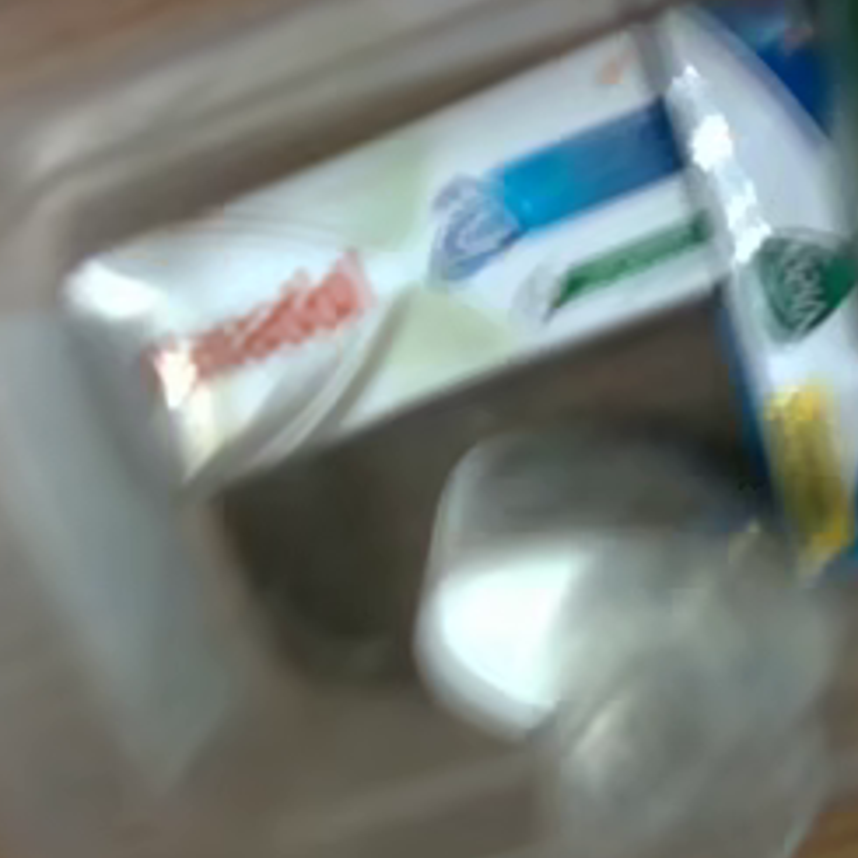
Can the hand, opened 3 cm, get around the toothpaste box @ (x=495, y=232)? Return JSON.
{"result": false}
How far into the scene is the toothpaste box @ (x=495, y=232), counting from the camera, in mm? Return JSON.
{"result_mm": 217}
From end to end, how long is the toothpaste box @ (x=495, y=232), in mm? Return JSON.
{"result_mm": 113}
